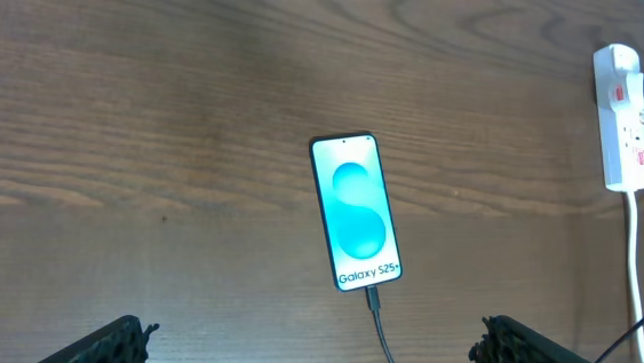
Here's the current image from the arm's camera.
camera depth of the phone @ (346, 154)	39.1 centimeters
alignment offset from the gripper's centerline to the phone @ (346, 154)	Right by 3.6 centimeters; down by 5.1 centimeters
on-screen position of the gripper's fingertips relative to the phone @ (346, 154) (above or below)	Below
